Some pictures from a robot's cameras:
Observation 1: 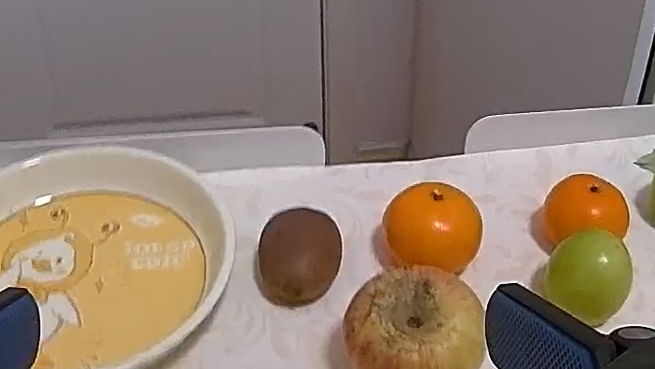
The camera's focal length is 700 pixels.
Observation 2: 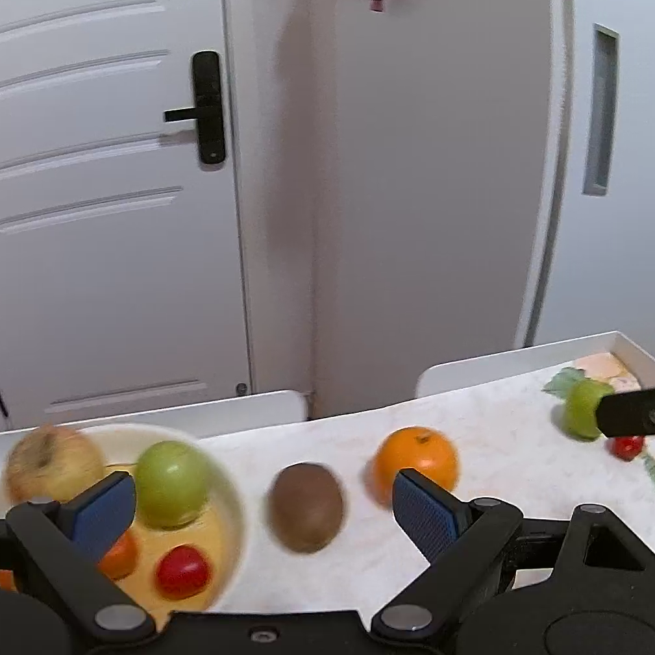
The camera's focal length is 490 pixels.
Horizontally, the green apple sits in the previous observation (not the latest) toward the right.
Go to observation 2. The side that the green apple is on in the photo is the left.
